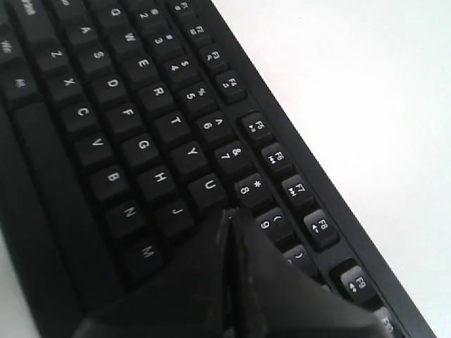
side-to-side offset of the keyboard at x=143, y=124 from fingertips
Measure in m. 0.041 m left
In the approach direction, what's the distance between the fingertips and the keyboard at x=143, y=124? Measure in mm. 65 mm
